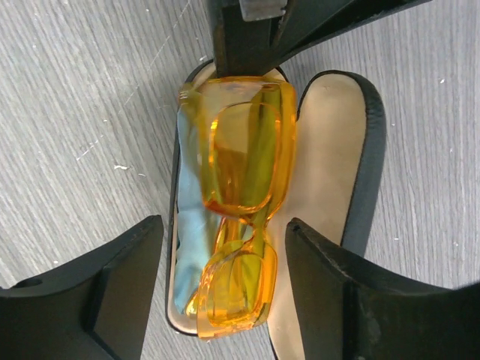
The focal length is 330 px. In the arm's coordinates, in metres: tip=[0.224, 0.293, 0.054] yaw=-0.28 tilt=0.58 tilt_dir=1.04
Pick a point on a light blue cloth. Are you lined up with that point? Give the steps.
Light blue cloth: at (197, 221)
Going straight down, the gripper lands at: (221, 223)
Offset right in the image ≈ -0.011 m
Offset up in the image ≈ 0.004 m
Image right, in the arm's axes = (cos(yaw), sin(yaw)) = (cos(-0.28), sin(-0.28)) = (0.961, -0.276)
Image up, in the arm's axes = (-sin(yaw), cos(yaw)) = (0.276, 0.961)
Move = offset right * image right + offset up * image up = -0.011 * (0.961, -0.276) + 0.004 * (0.276, 0.961) = (-0.009, 0.007) m
New position = tip + move = (0.224, 0.293) + (-0.009, 0.007) = (0.215, 0.300) m
Distance to move = sqrt((-0.009)^2 + 0.007^2) = 0.011 m
Lined up (within 0.02 m)? 0.011 < 0.02, so yes
